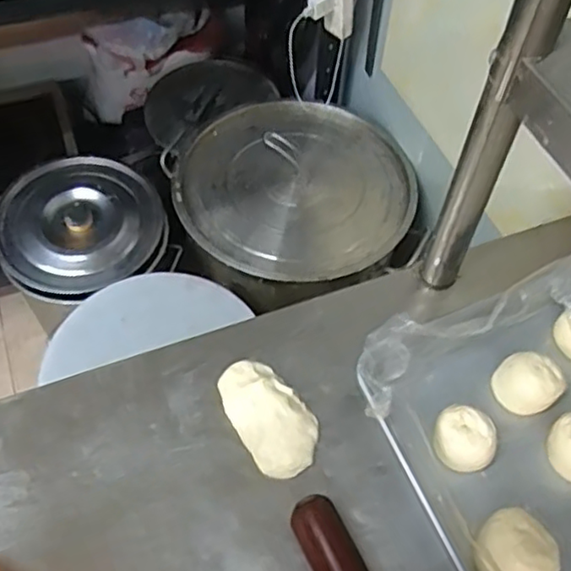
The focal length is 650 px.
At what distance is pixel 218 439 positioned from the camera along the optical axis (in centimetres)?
58.8

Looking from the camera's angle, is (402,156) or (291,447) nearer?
(291,447)

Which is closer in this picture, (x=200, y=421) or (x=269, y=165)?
(x=200, y=421)

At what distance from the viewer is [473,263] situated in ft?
2.357

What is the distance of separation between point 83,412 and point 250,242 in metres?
0.733

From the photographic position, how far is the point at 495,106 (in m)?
0.486

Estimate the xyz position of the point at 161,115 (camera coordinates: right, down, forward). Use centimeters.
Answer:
(-31.6, -43.5, 166.4)

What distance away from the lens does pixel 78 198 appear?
4.338 feet

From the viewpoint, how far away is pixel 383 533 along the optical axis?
547mm

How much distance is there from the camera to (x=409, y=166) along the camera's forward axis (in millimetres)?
1309

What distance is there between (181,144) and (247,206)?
214 mm

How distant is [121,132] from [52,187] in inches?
14.42

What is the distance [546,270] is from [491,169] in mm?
149

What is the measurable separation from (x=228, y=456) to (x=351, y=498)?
0.114 m

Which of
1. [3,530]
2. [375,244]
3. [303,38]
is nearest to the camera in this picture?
[3,530]

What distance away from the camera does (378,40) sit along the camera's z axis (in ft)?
4.092

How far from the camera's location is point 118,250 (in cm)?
127.2

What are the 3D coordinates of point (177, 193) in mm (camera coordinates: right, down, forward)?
(-207, -178, 1255)

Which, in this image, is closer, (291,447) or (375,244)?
(291,447)

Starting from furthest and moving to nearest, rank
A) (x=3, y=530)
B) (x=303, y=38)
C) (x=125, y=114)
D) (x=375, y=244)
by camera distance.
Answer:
(x=125, y=114)
(x=303, y=38)
(x=375, y=244)
(x=3, y=530)

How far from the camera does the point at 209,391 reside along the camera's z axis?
2.013 feet

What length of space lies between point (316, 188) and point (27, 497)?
85.0 centimetres

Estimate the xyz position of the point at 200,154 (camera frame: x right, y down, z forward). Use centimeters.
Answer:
(-17.2, -26.6, 132.5)
